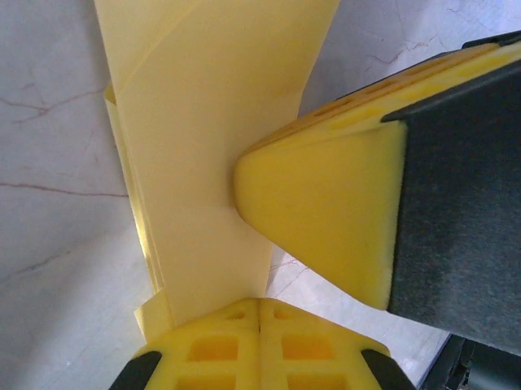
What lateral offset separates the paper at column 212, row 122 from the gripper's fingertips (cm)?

left: 1.0 centimetres

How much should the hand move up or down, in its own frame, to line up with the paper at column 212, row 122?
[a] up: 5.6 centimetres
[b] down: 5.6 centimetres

a

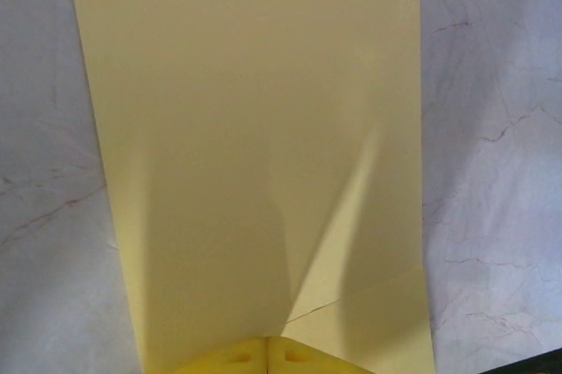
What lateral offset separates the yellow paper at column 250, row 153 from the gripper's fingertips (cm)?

left: 0.4 centimetres

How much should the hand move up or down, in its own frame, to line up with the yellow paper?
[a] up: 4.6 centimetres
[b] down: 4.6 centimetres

a

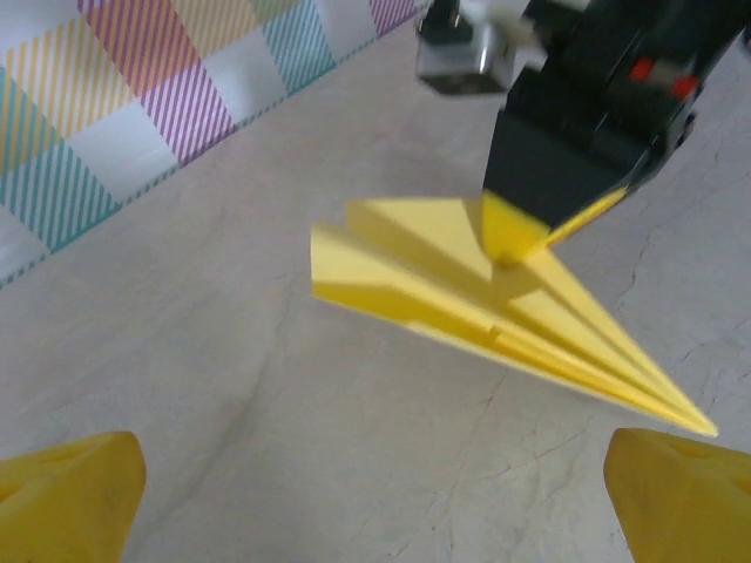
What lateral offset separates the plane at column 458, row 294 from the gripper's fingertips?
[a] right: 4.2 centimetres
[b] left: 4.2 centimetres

a

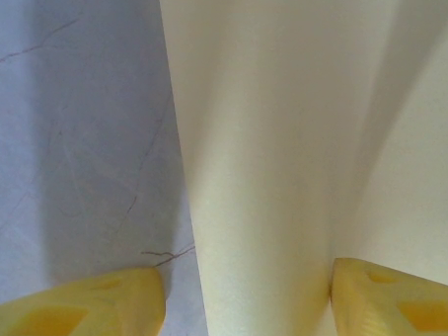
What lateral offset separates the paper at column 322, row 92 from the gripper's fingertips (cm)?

right: 1.9 centimetres

